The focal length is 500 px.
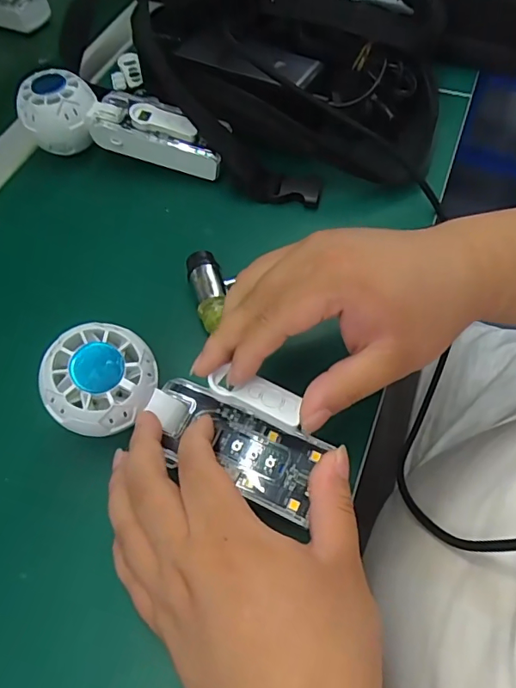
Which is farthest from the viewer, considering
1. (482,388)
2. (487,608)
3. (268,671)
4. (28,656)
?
(482,388)

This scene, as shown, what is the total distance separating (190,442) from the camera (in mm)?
248

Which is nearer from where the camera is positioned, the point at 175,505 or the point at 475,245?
the point at 175,505

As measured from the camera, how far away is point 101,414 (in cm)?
26.9

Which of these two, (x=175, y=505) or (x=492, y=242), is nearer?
(x=175, y=505)

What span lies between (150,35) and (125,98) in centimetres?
5.0

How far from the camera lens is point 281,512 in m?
0.26

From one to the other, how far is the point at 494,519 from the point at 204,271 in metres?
0.23

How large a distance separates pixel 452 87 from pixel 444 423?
1.038ft

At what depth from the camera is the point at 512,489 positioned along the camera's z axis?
27.5 centimetres

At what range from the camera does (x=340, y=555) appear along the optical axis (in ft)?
0.74

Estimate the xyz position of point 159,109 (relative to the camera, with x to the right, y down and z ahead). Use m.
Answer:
(-0.080, -0.190, 0.405)

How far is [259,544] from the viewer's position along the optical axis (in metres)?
0.21

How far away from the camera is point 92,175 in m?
0.43

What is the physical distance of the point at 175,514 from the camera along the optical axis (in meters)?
0.23

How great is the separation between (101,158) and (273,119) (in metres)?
0.15

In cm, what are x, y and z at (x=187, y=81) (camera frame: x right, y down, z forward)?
(-5.4, -20.3, 38.5)

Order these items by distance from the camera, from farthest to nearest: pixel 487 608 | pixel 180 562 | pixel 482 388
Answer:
pixel 482 388 > pixel 487 608 > pixel 180 562

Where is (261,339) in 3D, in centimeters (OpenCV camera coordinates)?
(0.1, -0.2, 24.7)

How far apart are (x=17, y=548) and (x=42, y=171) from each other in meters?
0.30

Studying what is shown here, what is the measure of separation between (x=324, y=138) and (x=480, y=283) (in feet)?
0.59

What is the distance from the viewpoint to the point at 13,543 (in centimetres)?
31.4

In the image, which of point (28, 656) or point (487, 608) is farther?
point (28, 656)
